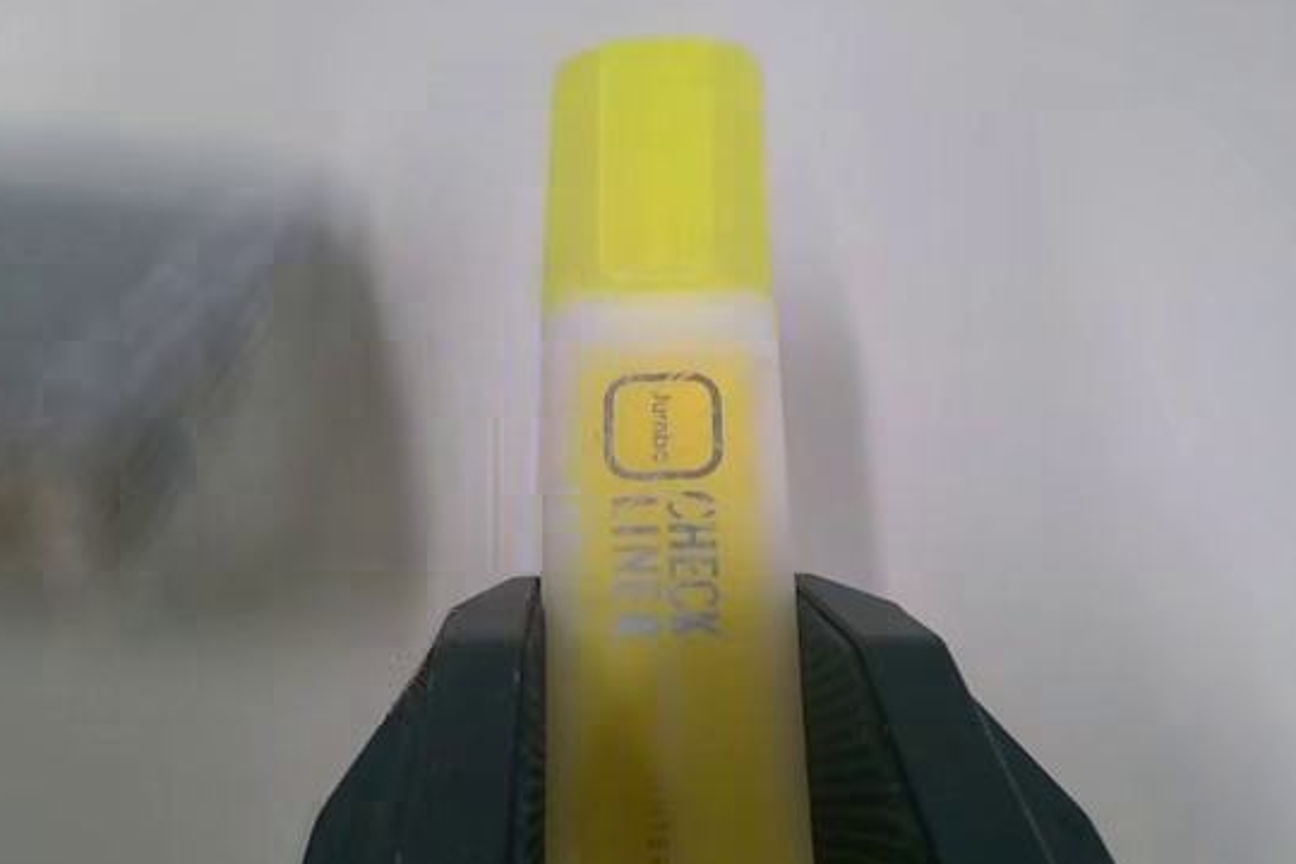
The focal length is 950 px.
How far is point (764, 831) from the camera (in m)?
0.079
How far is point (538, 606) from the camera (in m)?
0.089
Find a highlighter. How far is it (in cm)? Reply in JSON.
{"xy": [658, 560], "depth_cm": 8.7}
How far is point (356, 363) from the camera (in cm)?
17.5
